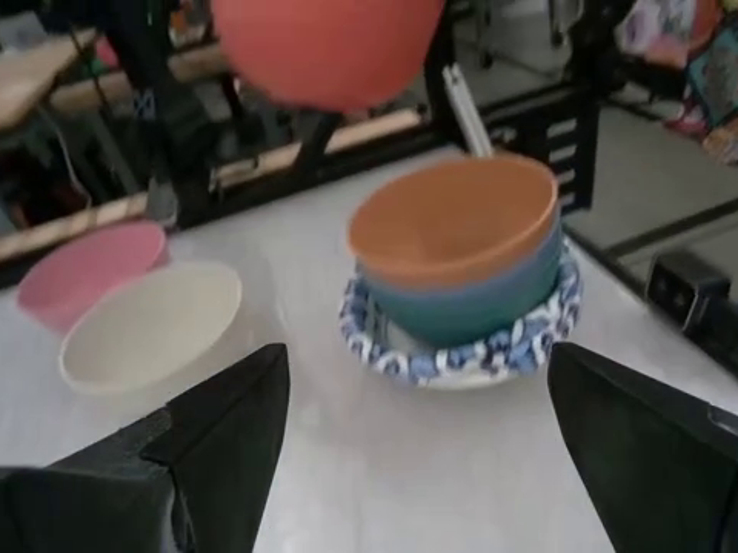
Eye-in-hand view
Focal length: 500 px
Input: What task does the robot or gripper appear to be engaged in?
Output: Sorting or stacking tableware
Input: Which one is less deep in the scene, the point at [86, 344] or the point at [36, 383]? Use a full sentence.
Output: In the comparison between the point at [86, 344] and the point at [36, 383], the closer to the camera is the point at [86, 344].
Input: In three-dimensional space, how far apart are the point at [86, 344] and the point at [182, 512]? Use a full sentence.
Output: Taking depth into account, the point at [86, 344] and the point at [182, 512] are 16.6 inches apart.
Input: If I'm looking through this camera, how far away is the orange bowl at pixel [457, 215]? Use a full sentence.
Output: The range from the camera to the orange bowl at pixel [457, 215] is 16.5 inches.
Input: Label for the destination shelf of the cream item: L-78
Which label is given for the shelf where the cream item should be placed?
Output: L-78
Input: need distance the point at [509, 384] to the orange bowl at pixel [457, 215]
Use a full sentence.
Output: Going straight from the point at [509, 384] to the orange bowl at pixel [457, 215] covers 5.7 inches.
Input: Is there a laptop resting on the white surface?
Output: No
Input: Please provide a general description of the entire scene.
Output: A white tabletop holds a pink bowl, a cream bowl, and a bowl with an orange interior and blue-green exterior that sits in a blue-and-white patterned dish. A rounded red object appears at the top edge, and two dark gripper fingers extend in from the lower corners. The background is blurred and contains dark framing, light wooden pieces and colourful items.
